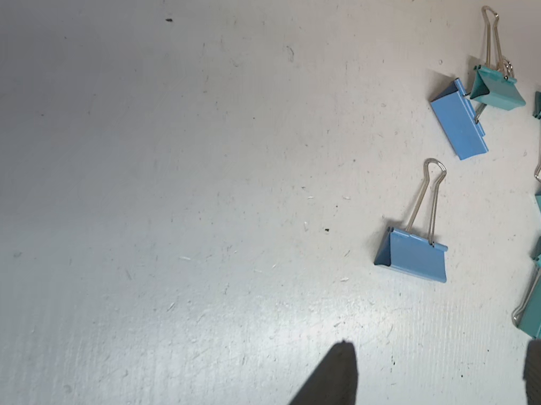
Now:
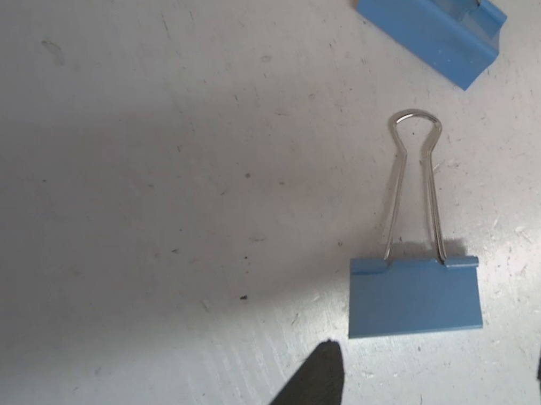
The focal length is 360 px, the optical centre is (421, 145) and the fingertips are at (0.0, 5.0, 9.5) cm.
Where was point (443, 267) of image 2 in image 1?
[431, 246]
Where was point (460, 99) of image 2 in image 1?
[454, 163]
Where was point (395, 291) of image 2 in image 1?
[408, 248]
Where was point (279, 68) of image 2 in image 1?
[387, 112]
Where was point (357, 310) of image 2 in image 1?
[387, 252]
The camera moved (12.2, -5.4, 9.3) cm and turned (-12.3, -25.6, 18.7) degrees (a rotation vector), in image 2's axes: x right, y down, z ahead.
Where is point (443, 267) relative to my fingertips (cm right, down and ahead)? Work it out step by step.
Match in image 1: (431, 246)
Lens distortion: small
With the camera's turn undone = (431, 246) rotated by (12.3, 25.6, -18.7) degrees = (624, 137)
Shift in x = 624 - 443 = 181 px
Pixels from centre = 624 - 421 = 203 px
Depth = (focal length * move right - pixels from centre * move ahead) / shift = (360 * 12.2 - 203 * 9.3) / 181 = (4392 - 1887.9) / 181 = 2504.1 / 181 = 13.8 cm
Right of the camera ≈ 0.8 cm
Down from the camera ≈ 4.4 cm
From the fingertips = (right, down, depth) - fingertips = (0.8, 4.4, 13.8) - (0.0, 5.0, 9.5) = (0.8, -0.6, 4.3) cm
Between the fingers? no
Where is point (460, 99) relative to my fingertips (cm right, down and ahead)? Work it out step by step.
Match in image 1: (454, 163)
Lens distortion: small
With the camera's turn undone = (454, 163) rotated by (12.3, 25.6, -18.7) degrees = (627, 38)
Shift in x = 627 - 460 = 167 px
Pixels from centre = 627 - 421 = 206 px
Depth = (focal length * move right - pixels from centre * move ahead) / shift = (360 * 12.2 - 206 * 9.3) / 167 = (4392 - 1915.8) / 167 = 2476.2 / 167 = 14.8 cm
Right of the camera = (x - centre x) * depth / focal length = (460 - 421) * 14.8 / 360 = 1.6 cm
Down from the camera = (y - centre y) * depth / focal length = (99 - 145) * 14.8 / 360 = -1.9 cm
From the fingertips = (right, down, depth) - fingertips = (1.6, -1.9, 14.8) - (0.0, 5.0, 9.5) = (1.6, -6.9, 5.3) cm
Between the fingers? no
